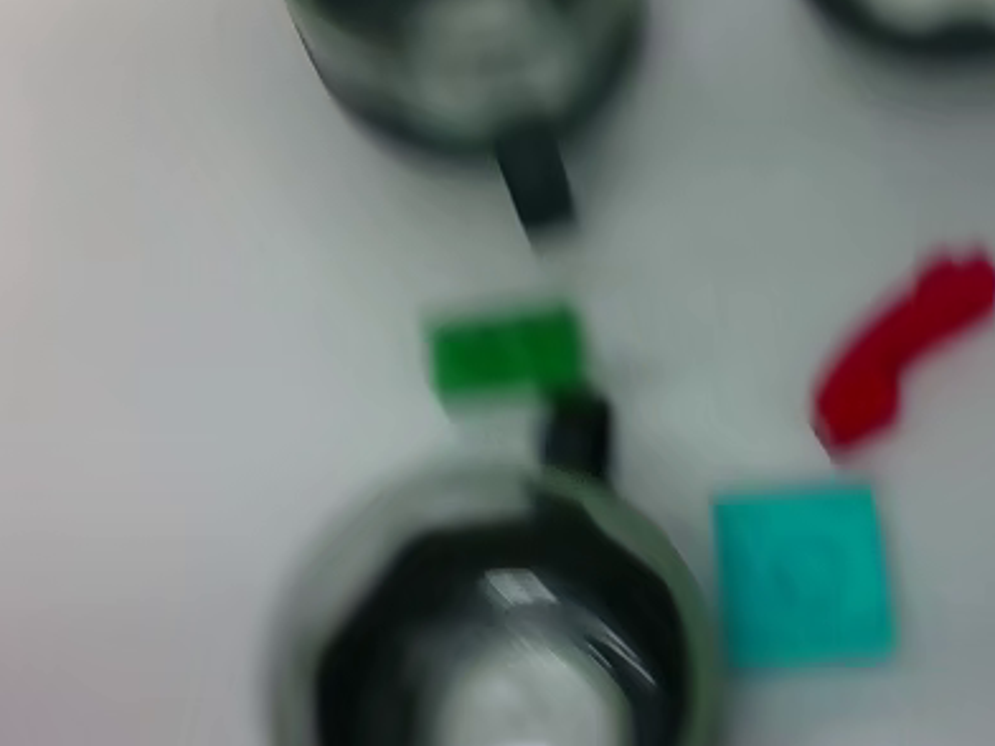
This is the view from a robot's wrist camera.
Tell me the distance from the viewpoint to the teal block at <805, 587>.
about 29.5 cm

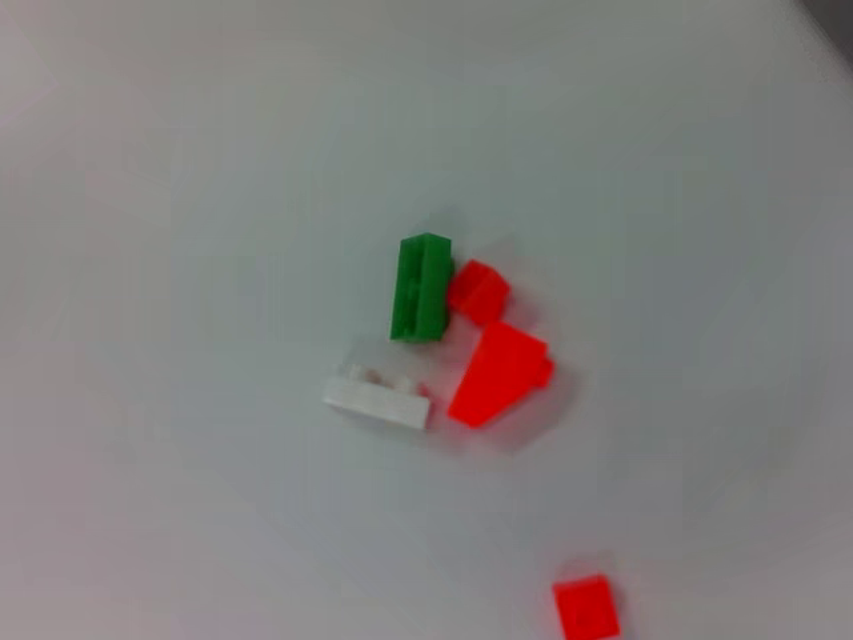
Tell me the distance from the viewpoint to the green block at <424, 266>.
about 24.0 cm

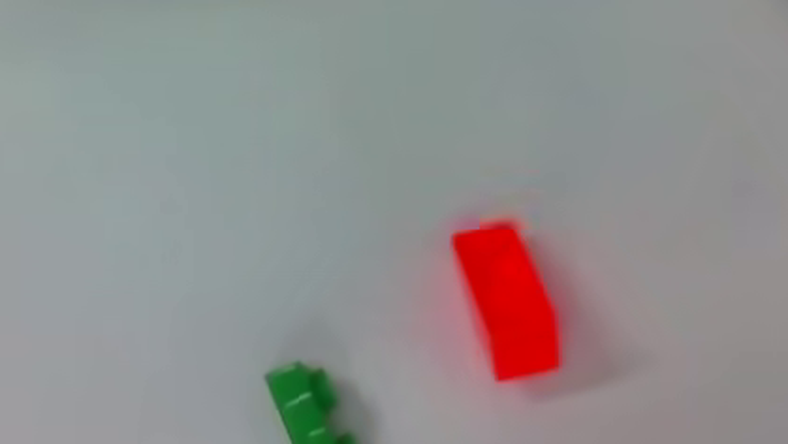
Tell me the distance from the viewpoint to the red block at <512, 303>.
about 26.3 cm

